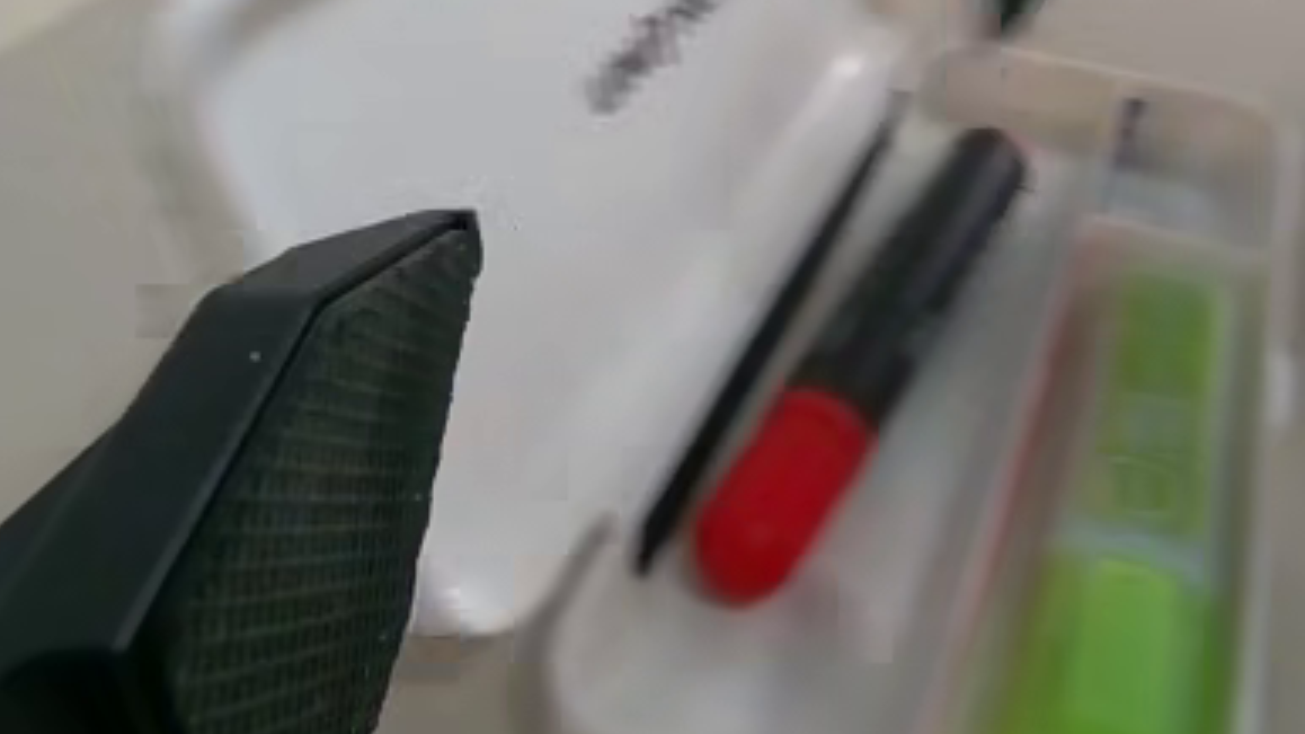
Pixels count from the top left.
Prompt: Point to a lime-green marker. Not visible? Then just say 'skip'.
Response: (x=1103, y=556)

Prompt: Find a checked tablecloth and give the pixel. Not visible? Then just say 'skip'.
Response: skip

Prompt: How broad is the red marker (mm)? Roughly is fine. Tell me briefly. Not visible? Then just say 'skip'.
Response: Close to 18 millimetres.

